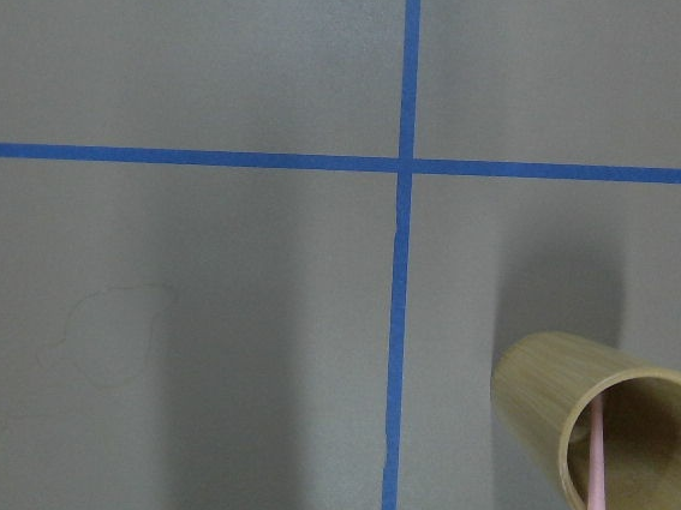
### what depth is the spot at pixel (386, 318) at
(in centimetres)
Roughly 37.4 cm.

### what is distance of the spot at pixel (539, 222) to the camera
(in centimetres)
Approximately 36.9 cm.

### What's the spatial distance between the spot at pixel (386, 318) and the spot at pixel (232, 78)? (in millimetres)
Best guess: 193 mm.

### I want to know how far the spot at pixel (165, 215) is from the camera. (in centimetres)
The spot at pixel (165, 215) sits about 37.8 cm away.

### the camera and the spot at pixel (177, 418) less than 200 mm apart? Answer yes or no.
No.

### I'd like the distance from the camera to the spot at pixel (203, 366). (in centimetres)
Roughly 37.8 cm from the viewpoint.

